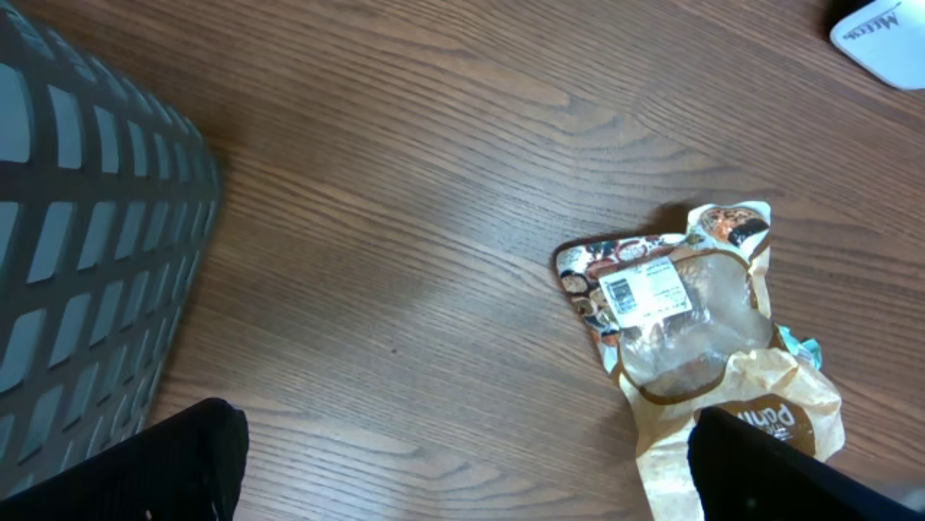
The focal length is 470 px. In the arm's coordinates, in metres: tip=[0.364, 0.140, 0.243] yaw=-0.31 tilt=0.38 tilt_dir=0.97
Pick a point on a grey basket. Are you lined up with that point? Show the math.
Grey basket: at (72, 291)
Where the gripper would land: (425, 275)
Offset right in the picture ≈ -0.128 m
Offset up in the picture ≈ 0.016 m, after correcting for the viewing angle (in raw pixels, the point is below the landing spot)
Picture right, in the arm's axes = (cos(yaw), sin(yaw)) = (cos(-0.31), sin(-0.31)) = (0.952, -0.305)
Picture up, in the arm's axes = (-sin(yaw), cos(yaw)) = (0.305, 0.952)
Move = offset right * picture right + offset up * picture up = -0.128 * (0.952, -0.305) + 0.016 * (0.305, 0.952) = (-0.117, 0.054) m
Target = tip + move = (0.364, 0.140) + (-0.117, 0.054) = (0.247, 0.194) m
Distance to move = sqrt((-0.117)^2 + 0.054^2) = 0.129 m
Lined up (within 0.02 m)? 0.129 >= 0.02, so no
